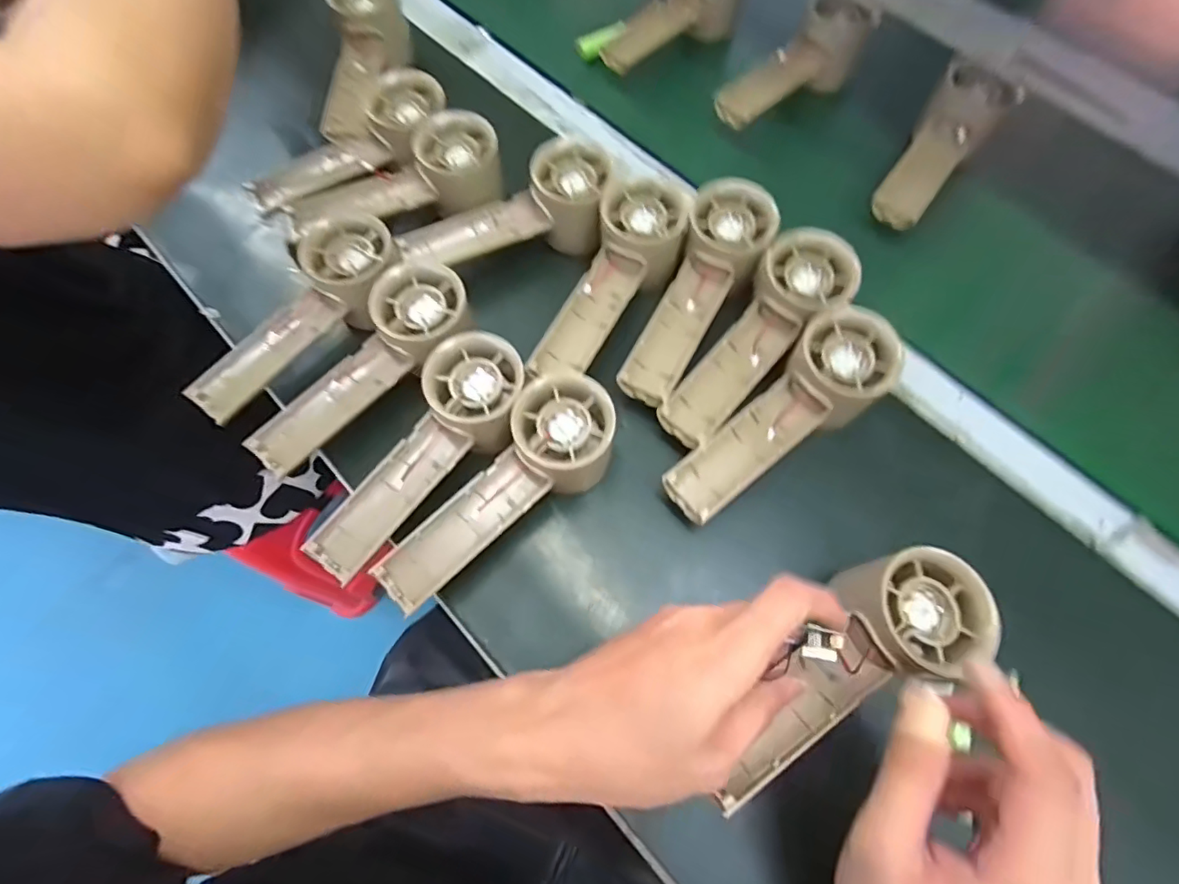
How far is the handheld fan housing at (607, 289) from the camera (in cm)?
35.5
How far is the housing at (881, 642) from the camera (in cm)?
24.7
